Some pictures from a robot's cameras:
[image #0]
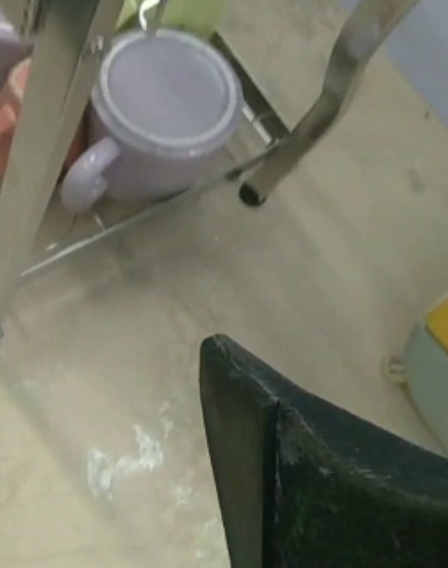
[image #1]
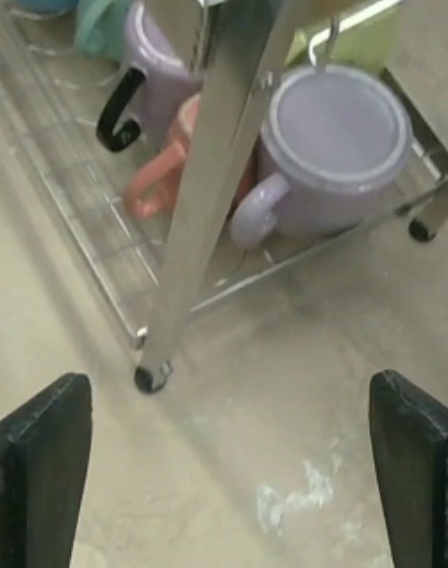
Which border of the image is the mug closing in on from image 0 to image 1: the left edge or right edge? right edge
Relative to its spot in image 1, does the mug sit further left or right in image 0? left
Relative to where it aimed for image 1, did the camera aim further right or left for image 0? right
